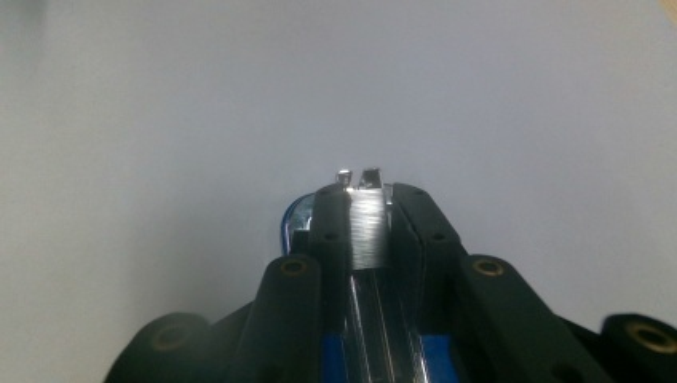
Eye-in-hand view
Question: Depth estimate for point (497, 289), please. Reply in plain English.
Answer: The depth at point (497, 289) is 60 mm.

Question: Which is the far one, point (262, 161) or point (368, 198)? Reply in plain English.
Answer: Between point (262, 161) and point (368, 198), the object deeper in the scene is point (262, 161).

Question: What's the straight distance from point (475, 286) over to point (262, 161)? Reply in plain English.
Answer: The direct distance between point (475, 286) and point (262, 161) works out to 117 mm.

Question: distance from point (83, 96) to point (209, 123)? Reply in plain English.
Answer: Going straight from point (83, 96) to point (209, 123) covers 65 mm.

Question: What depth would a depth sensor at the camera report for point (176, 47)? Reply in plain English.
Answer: Point (176, 47) sits 182 mm from the camera.

